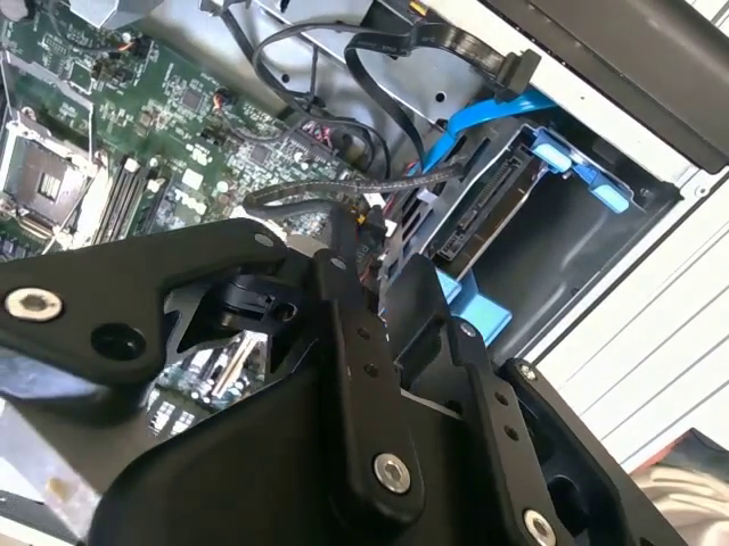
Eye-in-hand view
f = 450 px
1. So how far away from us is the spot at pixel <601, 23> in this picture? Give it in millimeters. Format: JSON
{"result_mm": 153}
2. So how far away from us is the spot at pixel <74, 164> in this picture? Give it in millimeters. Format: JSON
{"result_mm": 341}
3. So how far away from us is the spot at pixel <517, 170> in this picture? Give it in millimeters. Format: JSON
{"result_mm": 194}
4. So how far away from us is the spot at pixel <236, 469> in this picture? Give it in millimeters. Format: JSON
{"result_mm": 64}
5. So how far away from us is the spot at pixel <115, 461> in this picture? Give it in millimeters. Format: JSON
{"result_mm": 63}
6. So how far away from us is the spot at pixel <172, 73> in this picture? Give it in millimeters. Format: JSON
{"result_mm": 312}
